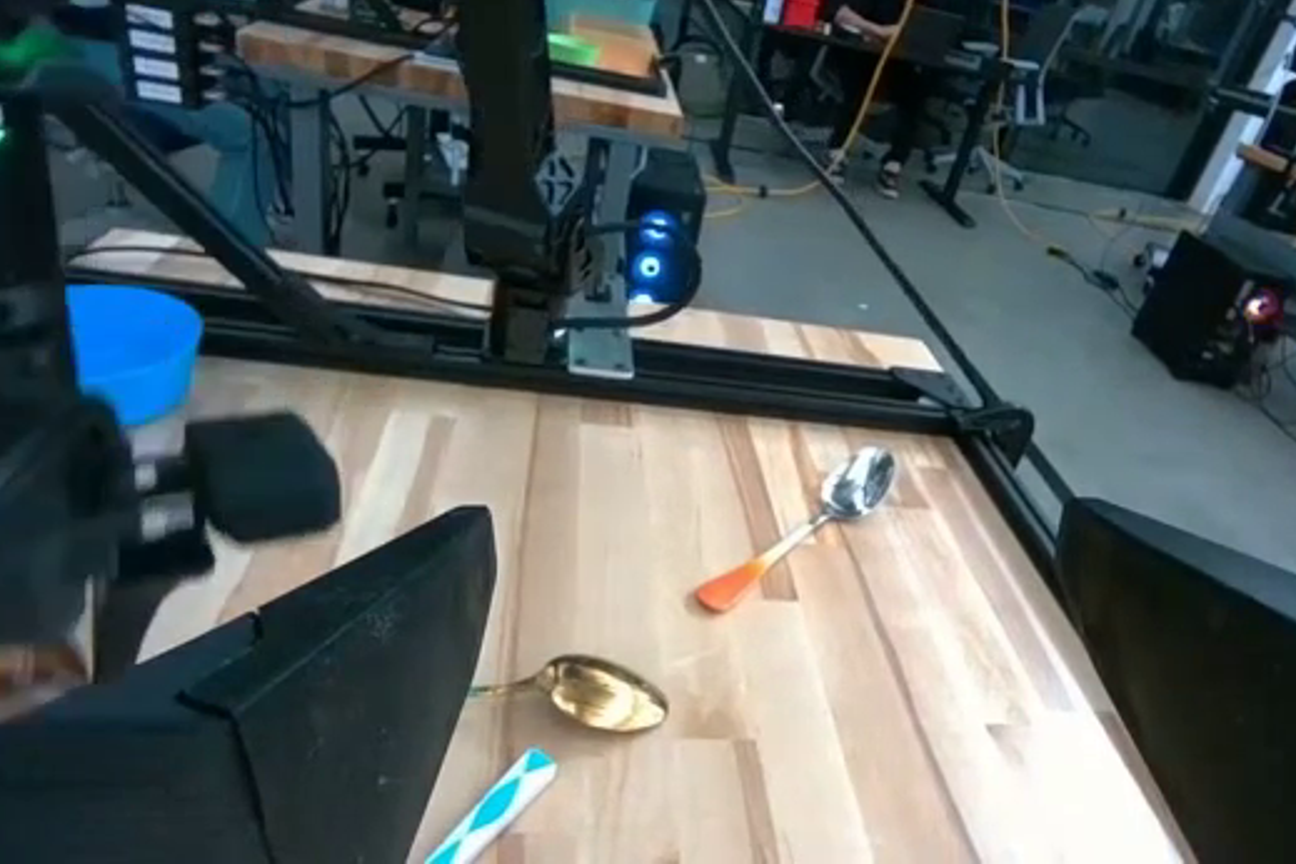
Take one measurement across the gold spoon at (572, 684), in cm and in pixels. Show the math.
Real size ≈ 2.9 cm
Edge pixels: (566, 713), (580, 655)
Size in the image = √((580 − 566)² + (713 − 655)²) = 60 px
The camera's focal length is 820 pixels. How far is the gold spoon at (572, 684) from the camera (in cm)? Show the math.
Distance = focal length × real size ÷ size in the image = 820 × 2.9 ÷ 60 = 39.6 cm
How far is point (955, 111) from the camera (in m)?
4.933
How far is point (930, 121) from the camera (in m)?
4.917
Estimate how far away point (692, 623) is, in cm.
46.0
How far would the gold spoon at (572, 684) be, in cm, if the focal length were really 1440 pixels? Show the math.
Distance = focal length × real size ÷ size in the image = 1440 × 2.9 ÷ 60 = 69.6 cm
